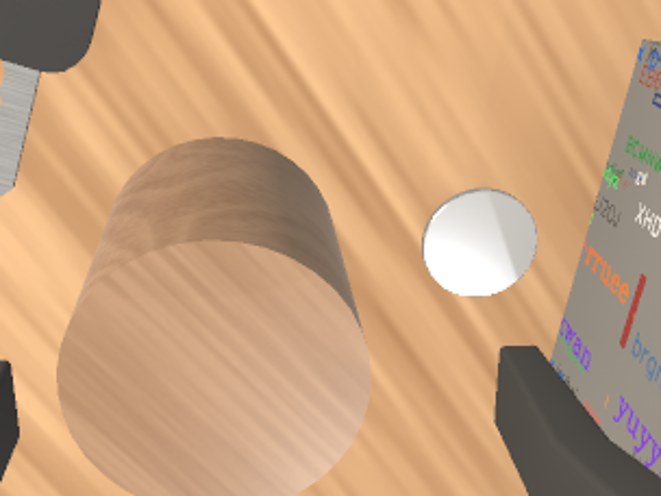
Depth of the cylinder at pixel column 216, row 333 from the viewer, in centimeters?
Roughly 13.0 centimeters

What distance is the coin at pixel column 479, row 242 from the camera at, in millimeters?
Roughly 184 millimeters

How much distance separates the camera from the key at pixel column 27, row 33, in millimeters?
Roughly 157 millimeters

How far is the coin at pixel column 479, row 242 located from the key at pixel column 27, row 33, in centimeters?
Roughly 9.6 centimeters

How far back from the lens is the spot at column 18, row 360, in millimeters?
Roughly 186 millimeters

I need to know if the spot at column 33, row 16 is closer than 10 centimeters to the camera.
No

